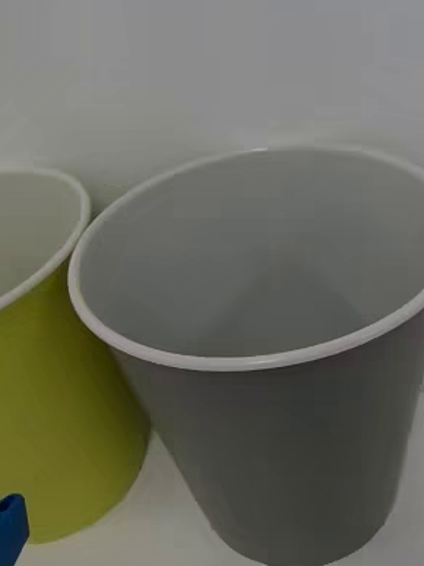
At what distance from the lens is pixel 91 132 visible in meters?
0.410

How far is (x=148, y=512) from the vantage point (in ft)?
1.462

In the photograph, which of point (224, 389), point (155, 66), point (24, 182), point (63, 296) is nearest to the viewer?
point (224, 389)

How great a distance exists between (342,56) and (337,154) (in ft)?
0.187

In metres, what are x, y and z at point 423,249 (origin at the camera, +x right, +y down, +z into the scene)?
(0.121, -0.019, 0.327)

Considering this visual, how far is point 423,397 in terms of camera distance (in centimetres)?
48.8

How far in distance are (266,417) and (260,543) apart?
15.4cm

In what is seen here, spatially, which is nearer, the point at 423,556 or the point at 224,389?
the point at 224,389

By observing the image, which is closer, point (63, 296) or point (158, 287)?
point (63, 296)

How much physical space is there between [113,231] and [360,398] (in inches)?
7.06

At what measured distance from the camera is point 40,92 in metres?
0.399

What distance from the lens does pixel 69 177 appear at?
16.22 inches

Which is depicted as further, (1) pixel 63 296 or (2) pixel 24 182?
(2) pixel 24 182

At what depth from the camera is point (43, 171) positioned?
0.428m

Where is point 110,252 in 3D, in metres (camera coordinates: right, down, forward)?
(-0.060, -0.018, 0.351)

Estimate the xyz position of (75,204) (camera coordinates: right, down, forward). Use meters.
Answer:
(-0.091, -0.052, 0.397)

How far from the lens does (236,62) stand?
1.178 ft

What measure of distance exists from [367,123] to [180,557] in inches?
12.92

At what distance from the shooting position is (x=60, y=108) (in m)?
0.404

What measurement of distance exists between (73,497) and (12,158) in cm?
25.4

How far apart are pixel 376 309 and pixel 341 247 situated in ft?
0.168

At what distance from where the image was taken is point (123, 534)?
1.423 ft

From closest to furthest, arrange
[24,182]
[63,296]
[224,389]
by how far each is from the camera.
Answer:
[224,389] → [63,296] → [24,182]
